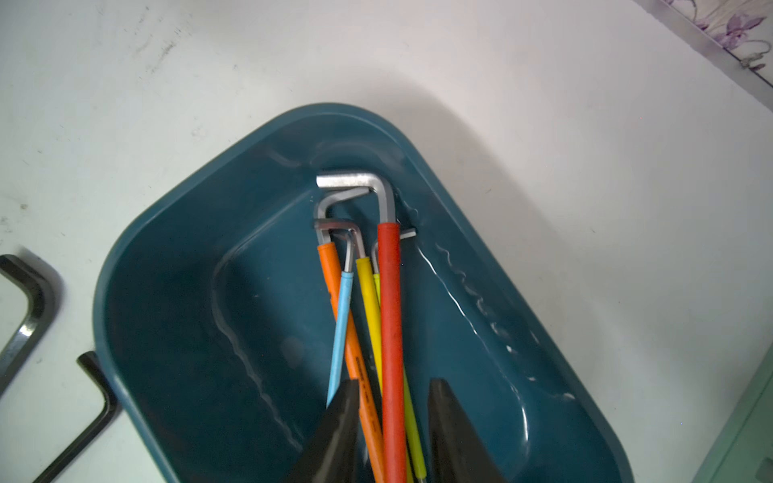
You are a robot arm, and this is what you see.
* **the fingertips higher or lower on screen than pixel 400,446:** higher
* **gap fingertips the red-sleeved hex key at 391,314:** 6.1 cm
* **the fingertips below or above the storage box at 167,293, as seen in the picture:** below
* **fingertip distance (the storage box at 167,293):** 13.1 cm
